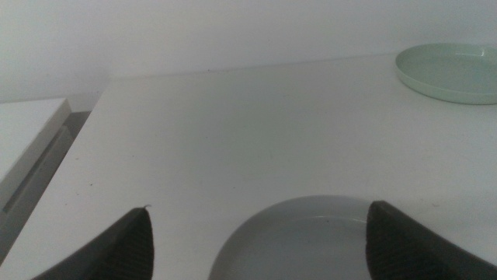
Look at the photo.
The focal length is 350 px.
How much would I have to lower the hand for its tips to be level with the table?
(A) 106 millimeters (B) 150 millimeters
B
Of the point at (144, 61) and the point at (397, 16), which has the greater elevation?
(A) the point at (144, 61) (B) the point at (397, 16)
B
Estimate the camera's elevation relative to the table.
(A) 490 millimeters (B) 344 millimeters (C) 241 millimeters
C
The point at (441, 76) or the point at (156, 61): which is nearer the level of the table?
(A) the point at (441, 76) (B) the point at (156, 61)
A
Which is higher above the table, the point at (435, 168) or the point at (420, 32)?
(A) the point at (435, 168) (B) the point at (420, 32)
B
